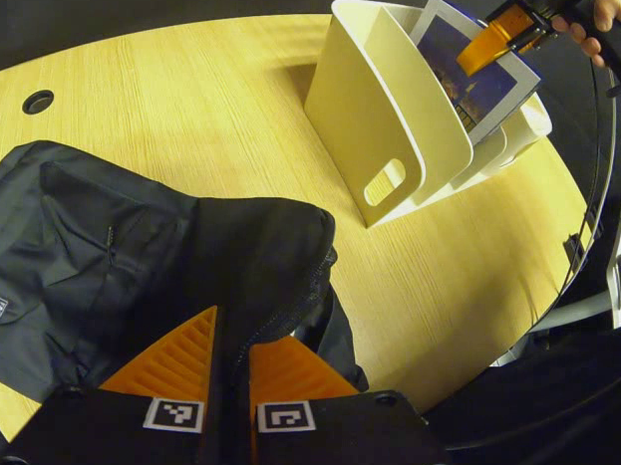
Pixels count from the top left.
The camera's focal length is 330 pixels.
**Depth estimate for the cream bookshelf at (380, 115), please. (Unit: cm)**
30.5

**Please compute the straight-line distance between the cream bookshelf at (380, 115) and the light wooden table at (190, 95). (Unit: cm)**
27.5

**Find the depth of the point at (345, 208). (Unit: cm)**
40.0

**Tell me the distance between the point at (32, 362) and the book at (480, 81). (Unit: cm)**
55.8

